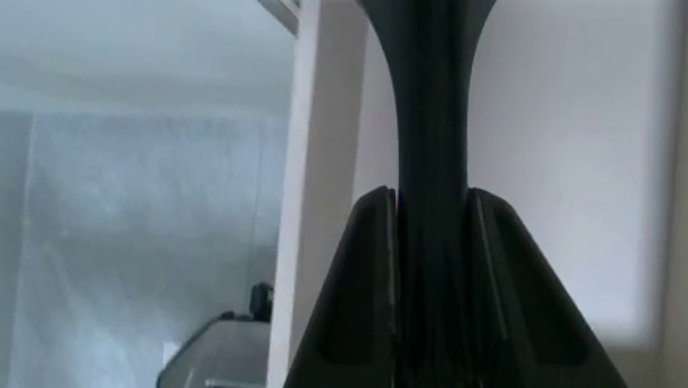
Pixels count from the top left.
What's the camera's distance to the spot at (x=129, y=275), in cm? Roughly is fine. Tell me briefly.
Along the camera's viewing axis, the spot at (x=129, y=275) is 118 centimetres out.
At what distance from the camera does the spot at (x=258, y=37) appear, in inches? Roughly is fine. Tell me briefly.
Measured from the camera, the spot at (x=258, y=37) is 22 inches away.
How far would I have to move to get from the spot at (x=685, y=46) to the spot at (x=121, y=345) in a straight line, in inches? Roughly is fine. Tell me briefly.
The straight-line distance between the spot at (x=685, y=46) and the spot at (x=121, y=345) is 47 inches.
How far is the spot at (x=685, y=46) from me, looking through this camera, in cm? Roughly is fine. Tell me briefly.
The spot at (x=685, y=46) sits 48 centimetres from the camera.
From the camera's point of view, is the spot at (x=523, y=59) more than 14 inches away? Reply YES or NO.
YES
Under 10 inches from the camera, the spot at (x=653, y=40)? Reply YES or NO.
NO
